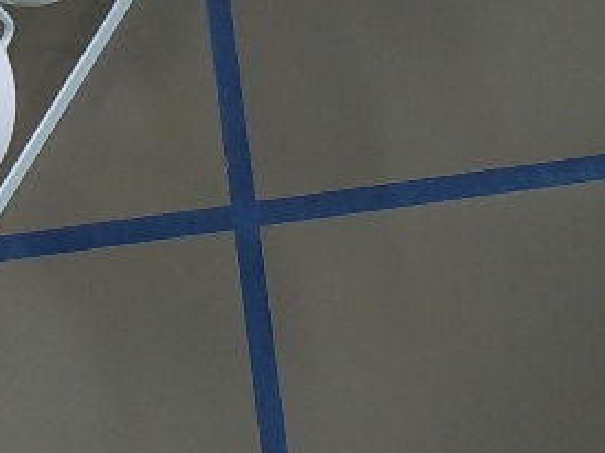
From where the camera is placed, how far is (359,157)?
405mm

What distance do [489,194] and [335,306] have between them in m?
0.075

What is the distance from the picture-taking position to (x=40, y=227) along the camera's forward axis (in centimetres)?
40.5

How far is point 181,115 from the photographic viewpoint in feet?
1.335

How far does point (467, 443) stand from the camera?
397 mm

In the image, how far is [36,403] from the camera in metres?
0.401

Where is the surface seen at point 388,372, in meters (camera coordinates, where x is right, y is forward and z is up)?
(0.033, 0.399, -0.056)

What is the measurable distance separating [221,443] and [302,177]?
0.107m

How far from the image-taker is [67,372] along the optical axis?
1.316 feet

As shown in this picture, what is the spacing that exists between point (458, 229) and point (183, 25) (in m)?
0.137

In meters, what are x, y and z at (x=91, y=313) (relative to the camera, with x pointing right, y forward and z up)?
(-0.082, 0.403, -0.034)

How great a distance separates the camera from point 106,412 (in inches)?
15.74

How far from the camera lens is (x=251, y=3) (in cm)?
41.0

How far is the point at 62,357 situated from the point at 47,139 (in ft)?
0.281

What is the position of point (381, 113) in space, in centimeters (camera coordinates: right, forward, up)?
(3.2, 40.6, 4.5)

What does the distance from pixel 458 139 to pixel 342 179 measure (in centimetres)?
4.9

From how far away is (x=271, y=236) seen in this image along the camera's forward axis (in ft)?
1.323
